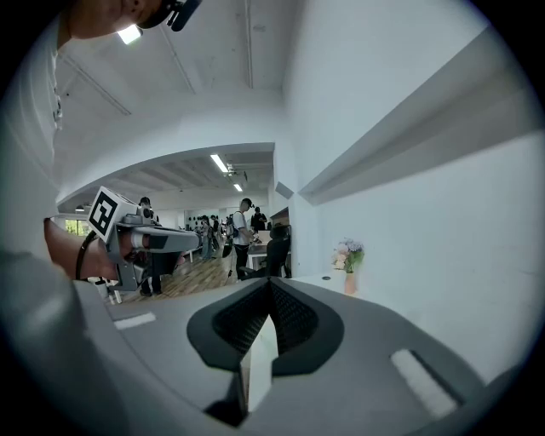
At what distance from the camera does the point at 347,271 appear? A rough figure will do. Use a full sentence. The camera sees the point at 347,271 at a depth of 63 cm.
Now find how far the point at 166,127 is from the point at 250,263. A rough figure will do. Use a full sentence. A straight line from the point at 250,263 to the point at 166,127 would be 261 cm long.
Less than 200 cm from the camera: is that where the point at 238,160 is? Nope.
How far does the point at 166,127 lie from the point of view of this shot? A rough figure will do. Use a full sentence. From where the picture was taken, the point at 166,127 is about 139 cm away.
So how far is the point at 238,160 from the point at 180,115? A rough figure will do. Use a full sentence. The point at 238,160 and the point at 180,115 sit about 222 cm from each other.
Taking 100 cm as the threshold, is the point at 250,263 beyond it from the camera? Yep.
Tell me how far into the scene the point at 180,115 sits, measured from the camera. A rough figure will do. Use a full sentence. The point at 180,115 is at a depth of 141 cm.
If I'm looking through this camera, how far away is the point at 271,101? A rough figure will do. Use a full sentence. The point at 271,101 appears at a camera distance of 149 cm.
